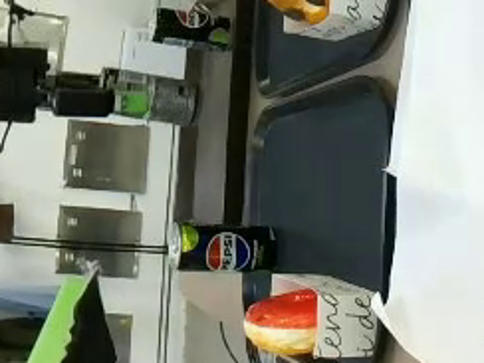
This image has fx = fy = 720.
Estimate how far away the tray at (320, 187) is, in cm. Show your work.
Real span: about 17.2 cm
Edges: (321, 90), (321, 272)
Span in pixels = 272 - 90 = 182 px
Distance = focal length * real span / span in pixels = 720 * 17.2 / 182 = 68.0 cm
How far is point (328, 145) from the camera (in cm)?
66.6
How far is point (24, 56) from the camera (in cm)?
72.5
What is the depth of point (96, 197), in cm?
347.3
